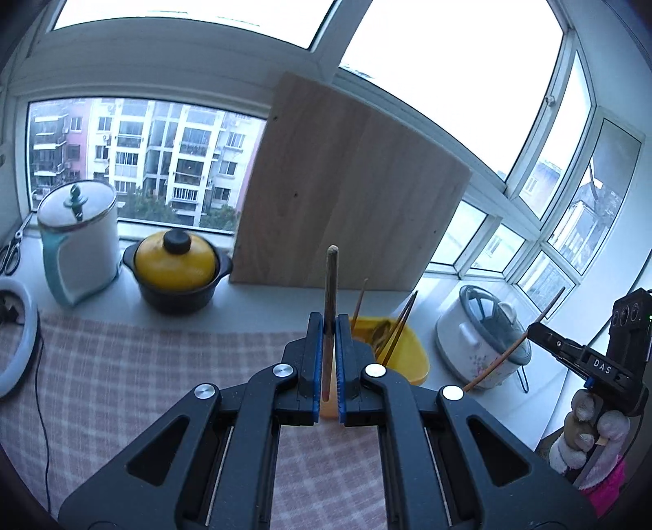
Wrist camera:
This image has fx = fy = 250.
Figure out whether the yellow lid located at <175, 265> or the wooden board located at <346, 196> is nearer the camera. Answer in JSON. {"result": "yellow lid"}
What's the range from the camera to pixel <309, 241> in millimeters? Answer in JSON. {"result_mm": 511}
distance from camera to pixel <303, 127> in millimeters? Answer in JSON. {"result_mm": 383}
